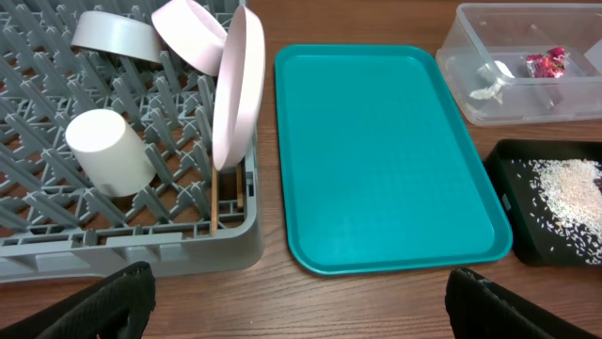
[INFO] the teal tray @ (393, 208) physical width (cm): 30.1
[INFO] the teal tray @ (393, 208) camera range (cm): 42.4
